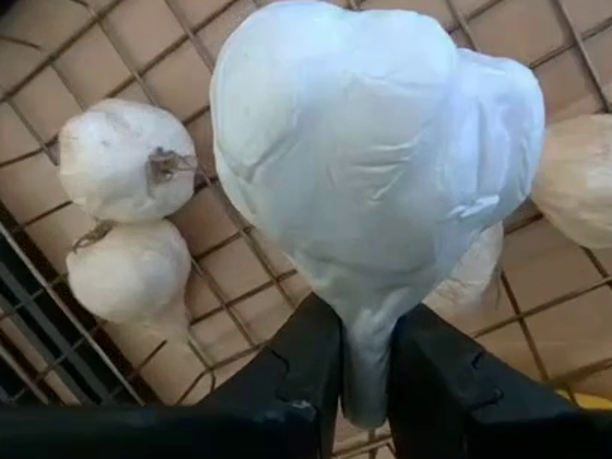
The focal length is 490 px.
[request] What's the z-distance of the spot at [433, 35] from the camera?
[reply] 7.6 centimeters
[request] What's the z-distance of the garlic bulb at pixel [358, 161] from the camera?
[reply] 7.5 centimeters
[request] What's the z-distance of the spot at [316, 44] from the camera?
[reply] 7.5 centimeters
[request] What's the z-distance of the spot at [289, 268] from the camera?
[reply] 21.6 centimeters
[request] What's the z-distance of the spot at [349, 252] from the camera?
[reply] 8.0 centimeters
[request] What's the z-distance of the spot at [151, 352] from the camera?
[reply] 24.8 centimeters
